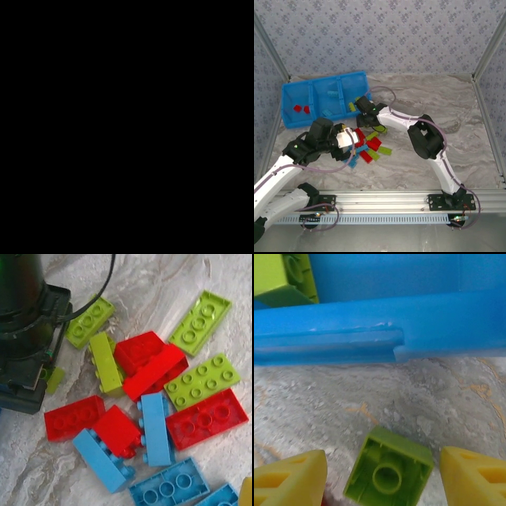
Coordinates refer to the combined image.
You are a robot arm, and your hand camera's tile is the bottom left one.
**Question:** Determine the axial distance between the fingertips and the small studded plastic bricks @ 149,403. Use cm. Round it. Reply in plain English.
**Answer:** 15 cm in the pointing direction.

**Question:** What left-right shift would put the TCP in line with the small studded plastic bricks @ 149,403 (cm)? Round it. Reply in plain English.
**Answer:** 3 cm right or so.

